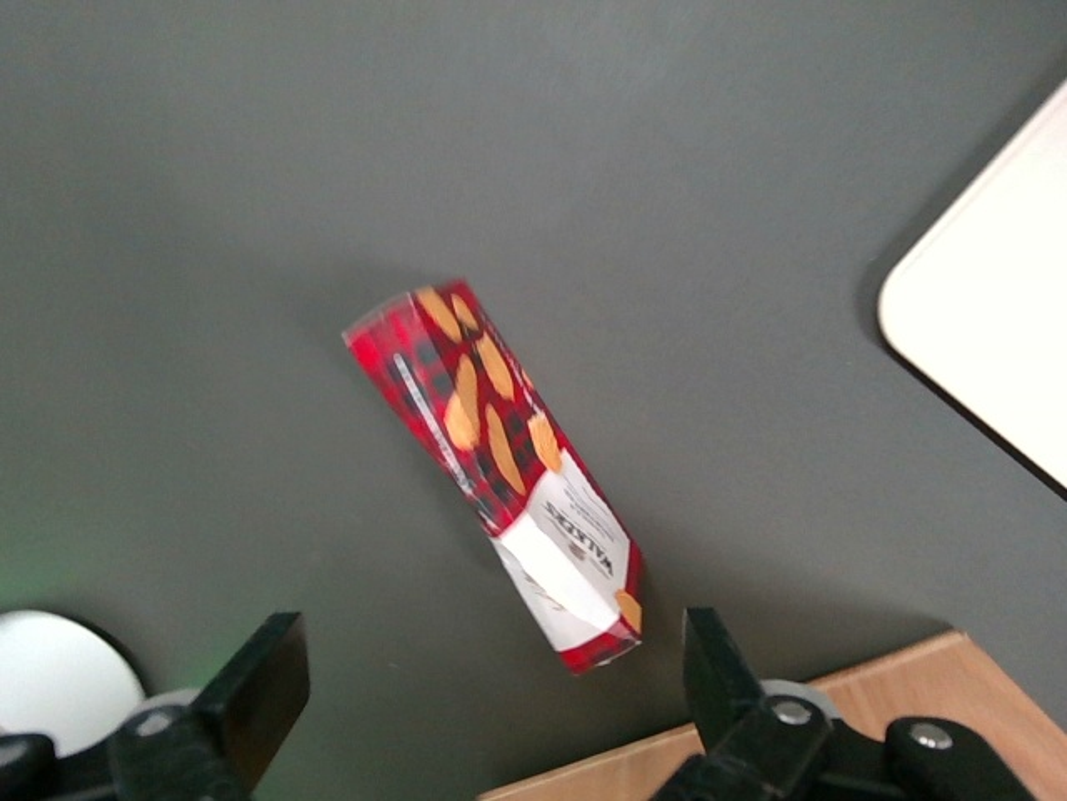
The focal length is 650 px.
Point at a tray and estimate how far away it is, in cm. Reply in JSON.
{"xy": [1001, 319], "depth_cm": 36.1}
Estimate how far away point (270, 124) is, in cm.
38.9
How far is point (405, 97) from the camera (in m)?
0.376
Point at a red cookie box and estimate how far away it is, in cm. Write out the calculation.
Location: (500, 484)
Endpoints: (395, 299), (633, 647)
Size in pixels = sqrt((633 - 395)^2 + (647 - 299)^2) = 422 px
Real size: about 20.7 cm
Distance from the camera = focal length * real size / size in pixels = 650 * 20.7 / 422 = 31.9 cm
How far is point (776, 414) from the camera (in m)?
0.389
